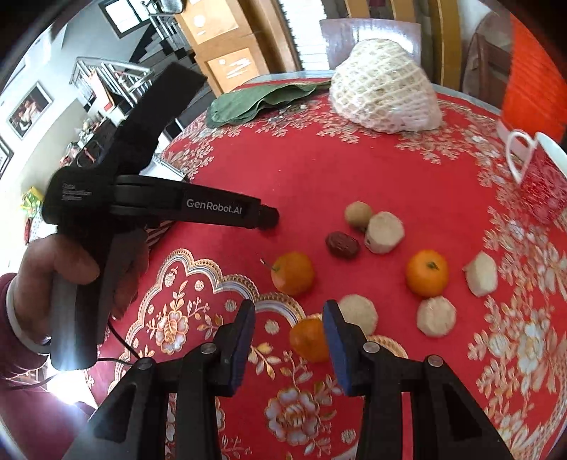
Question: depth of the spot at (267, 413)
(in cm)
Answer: 13.9 cm.

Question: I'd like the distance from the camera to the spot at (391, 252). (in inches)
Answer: 6.7 in.

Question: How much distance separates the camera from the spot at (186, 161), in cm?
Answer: 33.6 cm.

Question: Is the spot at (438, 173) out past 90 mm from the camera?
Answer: Yes.

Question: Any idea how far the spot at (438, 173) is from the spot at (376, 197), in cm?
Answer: 8.9 cm.

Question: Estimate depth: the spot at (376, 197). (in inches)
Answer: 7.8 in.

